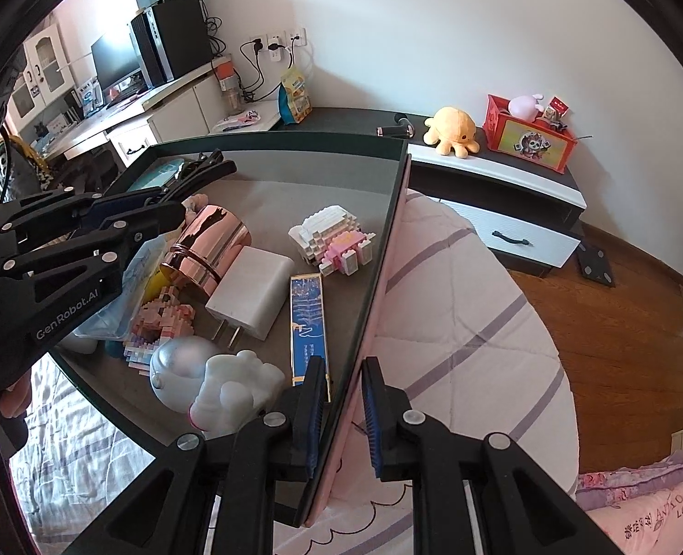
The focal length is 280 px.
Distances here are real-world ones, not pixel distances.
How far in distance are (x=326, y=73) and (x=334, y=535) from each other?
1.297 meters

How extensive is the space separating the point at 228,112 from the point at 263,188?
1126mm

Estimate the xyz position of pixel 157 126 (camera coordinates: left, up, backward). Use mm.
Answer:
(633, 535, -726)

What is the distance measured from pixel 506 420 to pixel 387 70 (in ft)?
3.853

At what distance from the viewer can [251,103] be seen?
42.52 inches

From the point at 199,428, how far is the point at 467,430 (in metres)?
0.134

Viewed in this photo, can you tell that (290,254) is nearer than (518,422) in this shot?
No

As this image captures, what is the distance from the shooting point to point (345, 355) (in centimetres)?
15.1

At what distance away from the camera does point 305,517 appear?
7.2 centimetres

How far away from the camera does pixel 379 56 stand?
83.9cm

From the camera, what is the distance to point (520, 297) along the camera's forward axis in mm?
169

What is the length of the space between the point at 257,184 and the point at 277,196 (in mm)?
32

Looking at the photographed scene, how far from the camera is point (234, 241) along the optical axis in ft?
0.571

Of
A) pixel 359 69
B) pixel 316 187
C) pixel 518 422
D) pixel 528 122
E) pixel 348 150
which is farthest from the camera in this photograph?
pixel 359 69

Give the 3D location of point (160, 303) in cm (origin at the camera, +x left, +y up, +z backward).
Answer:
(12.1, -1.5, -16.1)

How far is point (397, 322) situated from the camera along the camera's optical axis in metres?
0.166

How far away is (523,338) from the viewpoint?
0.152m

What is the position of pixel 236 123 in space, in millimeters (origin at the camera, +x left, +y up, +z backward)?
(400, 600, -923)

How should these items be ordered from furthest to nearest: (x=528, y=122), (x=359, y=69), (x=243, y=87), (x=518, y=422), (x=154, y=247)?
(x=243, y=87) → (x=359, y=69) → (x=528, y=122) → (x=154, y=247) → (x=518, y=422)

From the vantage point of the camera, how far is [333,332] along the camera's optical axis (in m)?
0.160

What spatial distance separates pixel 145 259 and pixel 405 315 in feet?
0.582

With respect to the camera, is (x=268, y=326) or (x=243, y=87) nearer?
(x=268, y=326)

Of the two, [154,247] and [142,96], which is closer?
[154,247]
